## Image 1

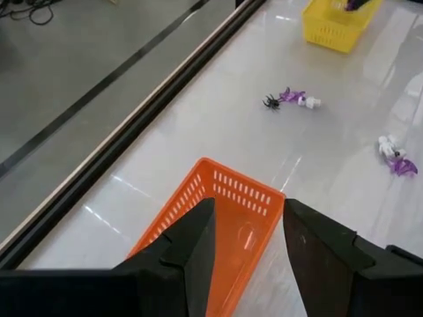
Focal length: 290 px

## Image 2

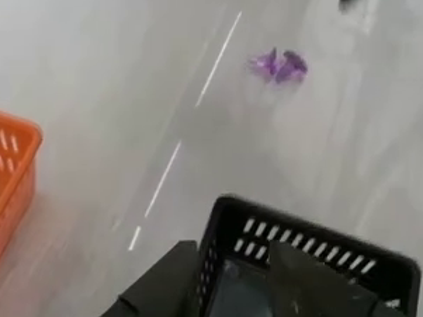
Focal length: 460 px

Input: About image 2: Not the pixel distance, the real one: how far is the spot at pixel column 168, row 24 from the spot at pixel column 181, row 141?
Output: Just about 10.7 centimetres.
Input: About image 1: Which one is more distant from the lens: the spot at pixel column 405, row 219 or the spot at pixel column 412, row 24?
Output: The spot at pixel column 412, row 24, I'd say.
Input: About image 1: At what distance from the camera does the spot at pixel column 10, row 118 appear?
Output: The spot at pixel column 10, row 118 sits about 169.3 centimetres away.
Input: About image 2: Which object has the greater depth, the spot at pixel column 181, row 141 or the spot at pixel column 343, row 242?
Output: Farther: the spot at pixel column 181, row 141
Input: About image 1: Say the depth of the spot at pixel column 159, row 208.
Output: I'd estimate 36.6 centimetres.
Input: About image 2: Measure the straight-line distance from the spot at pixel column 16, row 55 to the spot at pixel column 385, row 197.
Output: It's about 28.2 centimetres.
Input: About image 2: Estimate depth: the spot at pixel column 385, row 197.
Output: It's 31.4 centimetres away.
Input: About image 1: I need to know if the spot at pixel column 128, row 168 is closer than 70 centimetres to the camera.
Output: yes
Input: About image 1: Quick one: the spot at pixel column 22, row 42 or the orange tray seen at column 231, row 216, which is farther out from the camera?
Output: The spot at pixel column 22, row 42.
